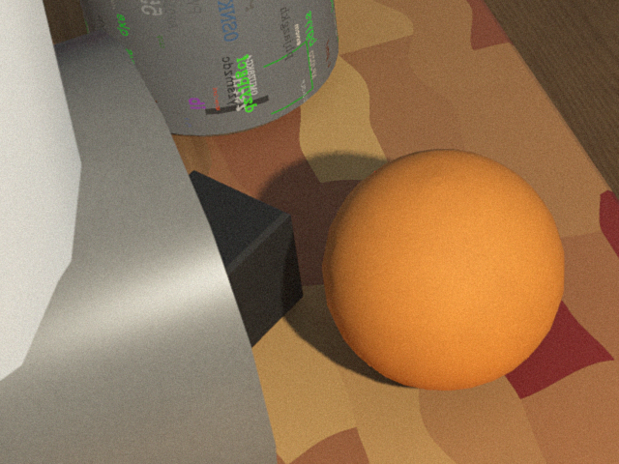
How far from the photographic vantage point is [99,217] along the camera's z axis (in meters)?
0.286

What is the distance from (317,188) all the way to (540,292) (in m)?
0.120

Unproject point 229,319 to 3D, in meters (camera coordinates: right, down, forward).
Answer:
(-0.013, 0.014, 0.288)

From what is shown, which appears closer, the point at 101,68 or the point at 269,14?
the point at 101,68

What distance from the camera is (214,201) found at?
0.516 meters

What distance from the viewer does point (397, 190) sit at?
470 millimetres

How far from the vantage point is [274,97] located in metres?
0.580

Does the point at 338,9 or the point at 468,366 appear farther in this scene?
the point at 338,9

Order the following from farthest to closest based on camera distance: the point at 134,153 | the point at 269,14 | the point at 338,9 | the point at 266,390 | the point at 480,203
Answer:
the point at 338,9, the point at 269,14, the point at 266,390, the point at 480,203, the point at 134,153

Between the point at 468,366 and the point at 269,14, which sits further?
the point at 269,14

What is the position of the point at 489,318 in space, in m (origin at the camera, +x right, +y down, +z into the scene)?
(0.047, 0.022, 0.462)

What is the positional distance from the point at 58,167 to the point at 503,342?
0.713ft

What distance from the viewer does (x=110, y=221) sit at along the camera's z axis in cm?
28.6

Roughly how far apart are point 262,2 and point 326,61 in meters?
0.047

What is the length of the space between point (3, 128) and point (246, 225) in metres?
0.257

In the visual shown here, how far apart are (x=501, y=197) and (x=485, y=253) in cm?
1.8

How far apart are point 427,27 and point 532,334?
18.0 cm

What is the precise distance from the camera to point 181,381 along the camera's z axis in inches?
11.33

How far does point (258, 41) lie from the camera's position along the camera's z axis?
563 mm

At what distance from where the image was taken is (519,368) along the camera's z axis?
50.7 centimetres

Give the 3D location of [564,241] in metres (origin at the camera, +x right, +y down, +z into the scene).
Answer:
(0.078, 0.003, 0.541)

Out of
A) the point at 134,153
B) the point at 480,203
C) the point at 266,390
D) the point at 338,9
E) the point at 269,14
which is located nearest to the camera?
the point at 134,153

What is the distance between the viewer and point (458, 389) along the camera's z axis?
1.587 feet
